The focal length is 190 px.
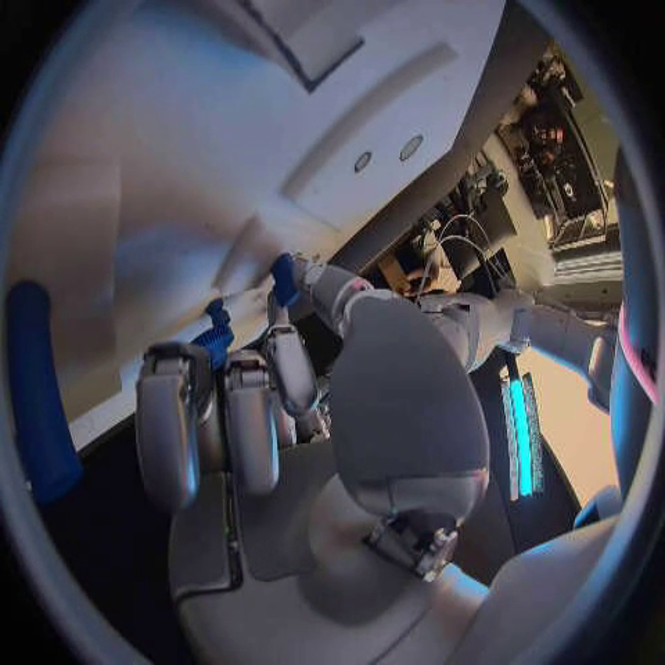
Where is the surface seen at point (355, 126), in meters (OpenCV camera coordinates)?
(0.013, -0.077, 0.067)

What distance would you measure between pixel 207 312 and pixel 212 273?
0.128 feet

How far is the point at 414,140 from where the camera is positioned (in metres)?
0.10

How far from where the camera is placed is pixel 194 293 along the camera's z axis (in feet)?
0.31

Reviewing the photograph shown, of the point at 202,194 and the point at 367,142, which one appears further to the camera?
the point at 367,142

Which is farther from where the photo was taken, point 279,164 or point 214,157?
point 279,164

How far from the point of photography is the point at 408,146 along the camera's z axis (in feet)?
0.32

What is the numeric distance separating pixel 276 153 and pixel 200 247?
0.161 feet

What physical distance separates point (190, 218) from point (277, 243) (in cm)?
6.4

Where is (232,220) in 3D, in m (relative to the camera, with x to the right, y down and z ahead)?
(-0.045, -0.043, 0.077)

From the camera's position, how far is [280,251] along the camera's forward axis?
0.416 ft

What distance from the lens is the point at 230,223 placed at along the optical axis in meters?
0.08

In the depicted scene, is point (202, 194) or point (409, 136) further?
point (409, 136)

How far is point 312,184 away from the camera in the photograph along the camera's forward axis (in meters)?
0.09

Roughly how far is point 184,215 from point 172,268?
0.083ft

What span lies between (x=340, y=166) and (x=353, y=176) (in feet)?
0.07

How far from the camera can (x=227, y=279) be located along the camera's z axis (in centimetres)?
10.3

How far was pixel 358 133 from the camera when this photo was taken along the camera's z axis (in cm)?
6.9

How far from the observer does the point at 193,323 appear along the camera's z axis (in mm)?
122

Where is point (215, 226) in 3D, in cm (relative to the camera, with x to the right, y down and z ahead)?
(-5.1, -3.9, 7.2)
